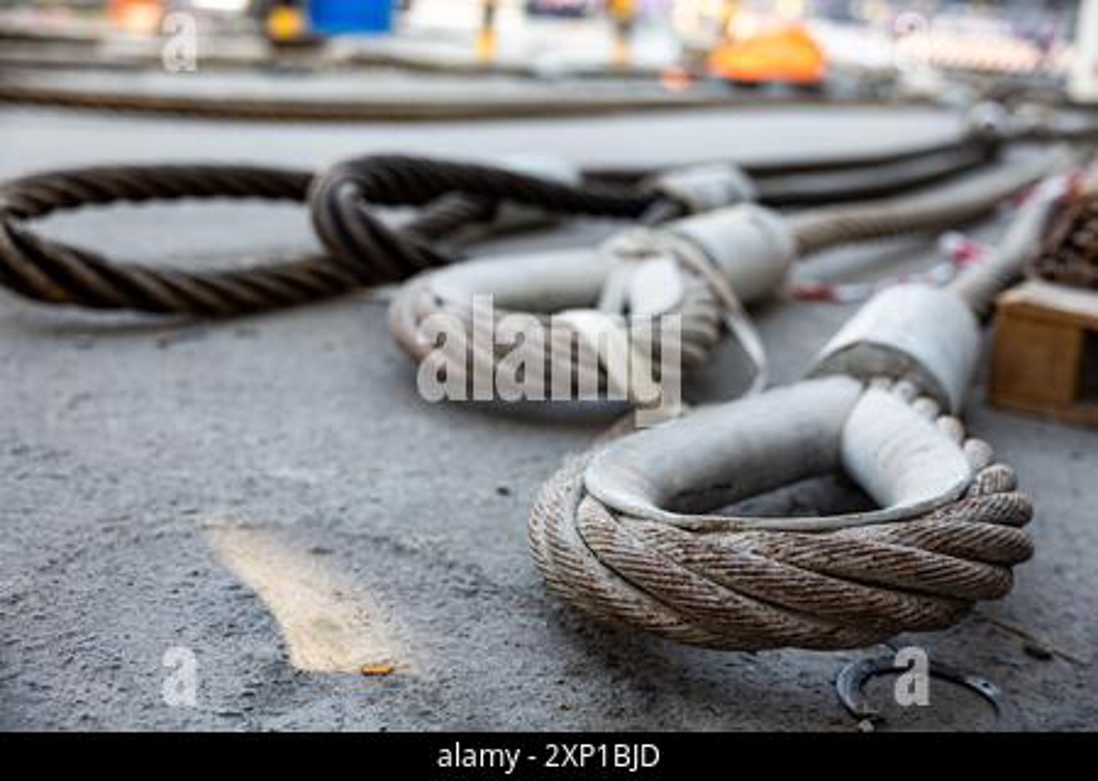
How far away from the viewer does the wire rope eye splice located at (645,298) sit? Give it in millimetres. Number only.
2898
